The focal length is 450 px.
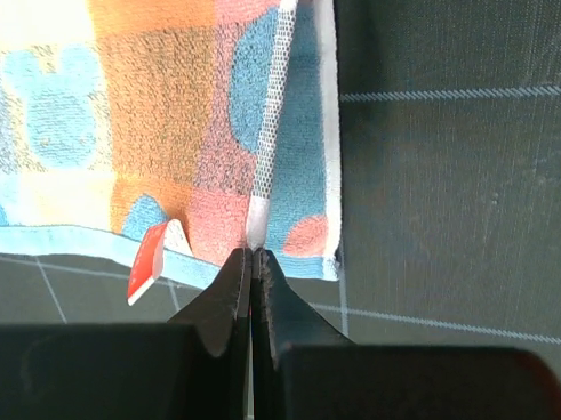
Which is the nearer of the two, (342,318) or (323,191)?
(323,191)

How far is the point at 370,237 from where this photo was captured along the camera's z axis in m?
0.202

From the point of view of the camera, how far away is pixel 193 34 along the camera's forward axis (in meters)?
0.168

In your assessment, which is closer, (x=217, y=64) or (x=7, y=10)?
(x=217, y=64)

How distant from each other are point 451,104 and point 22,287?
12.46 inches

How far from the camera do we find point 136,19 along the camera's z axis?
174 millimetres

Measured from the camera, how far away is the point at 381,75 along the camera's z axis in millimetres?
166

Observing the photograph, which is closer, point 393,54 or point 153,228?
point 393,54

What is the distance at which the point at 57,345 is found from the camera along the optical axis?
0.033m

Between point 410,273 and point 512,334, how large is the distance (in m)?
0.052

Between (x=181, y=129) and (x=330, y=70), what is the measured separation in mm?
64

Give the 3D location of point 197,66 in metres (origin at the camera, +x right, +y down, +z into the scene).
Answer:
(-0.032, -0.056, 0.171)

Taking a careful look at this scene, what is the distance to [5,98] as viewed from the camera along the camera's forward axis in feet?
0.688

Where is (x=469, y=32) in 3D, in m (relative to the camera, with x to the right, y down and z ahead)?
(0.063, -0.059, 0.150)

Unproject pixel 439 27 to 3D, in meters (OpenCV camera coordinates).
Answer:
(0.054, -0.062, 0.152)

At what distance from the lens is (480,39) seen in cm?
15.0

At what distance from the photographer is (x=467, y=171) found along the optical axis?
0.569 feet

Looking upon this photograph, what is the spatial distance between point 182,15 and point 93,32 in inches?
1.76

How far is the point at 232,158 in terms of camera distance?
17.1 centimetres

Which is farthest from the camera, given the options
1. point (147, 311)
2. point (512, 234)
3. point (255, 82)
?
point (147, 311)

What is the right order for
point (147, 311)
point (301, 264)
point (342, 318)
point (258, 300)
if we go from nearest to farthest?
point (258, 300)
point (301, 264)
point (342, 318)
point (147, 311)

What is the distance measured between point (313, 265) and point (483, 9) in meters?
0.119

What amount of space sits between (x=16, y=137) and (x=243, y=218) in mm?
132
